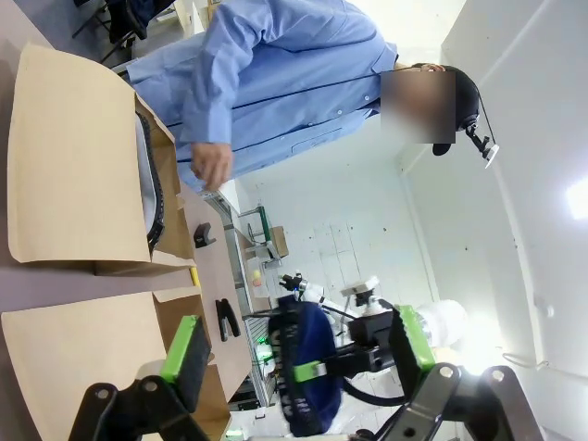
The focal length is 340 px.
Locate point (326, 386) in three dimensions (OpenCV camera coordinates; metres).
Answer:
(0.045, 0.233, 0.431)

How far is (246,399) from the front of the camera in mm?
2060

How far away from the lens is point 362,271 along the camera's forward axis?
3.459 m

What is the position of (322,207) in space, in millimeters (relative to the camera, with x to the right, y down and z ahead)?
(312, -136, 3648)

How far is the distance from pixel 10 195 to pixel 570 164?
2.050 m

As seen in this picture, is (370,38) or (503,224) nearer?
(370,38)

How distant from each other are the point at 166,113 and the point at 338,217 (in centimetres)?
302.2

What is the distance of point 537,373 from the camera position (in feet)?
5.667

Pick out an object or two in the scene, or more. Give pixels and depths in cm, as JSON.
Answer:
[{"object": "grey pouch", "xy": [143, 174], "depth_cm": 40.8}]

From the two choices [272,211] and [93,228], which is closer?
[93,228]

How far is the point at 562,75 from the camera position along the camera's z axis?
122.6 cm

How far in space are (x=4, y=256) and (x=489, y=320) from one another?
2932 millimetres

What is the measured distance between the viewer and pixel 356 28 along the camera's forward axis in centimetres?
67.9

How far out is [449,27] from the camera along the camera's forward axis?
6.996 feet

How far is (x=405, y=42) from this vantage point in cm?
235.3

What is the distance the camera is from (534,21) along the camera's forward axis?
1.269m

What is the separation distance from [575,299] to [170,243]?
2.042 m
